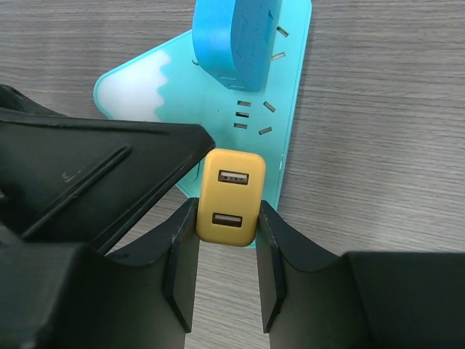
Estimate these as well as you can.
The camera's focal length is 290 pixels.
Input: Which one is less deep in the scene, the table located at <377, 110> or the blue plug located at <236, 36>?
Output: blue plug
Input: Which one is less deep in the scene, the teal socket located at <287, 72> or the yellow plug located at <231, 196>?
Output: yellow plug
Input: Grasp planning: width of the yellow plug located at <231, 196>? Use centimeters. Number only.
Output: 2.5
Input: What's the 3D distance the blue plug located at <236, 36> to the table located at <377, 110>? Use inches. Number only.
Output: 4.1
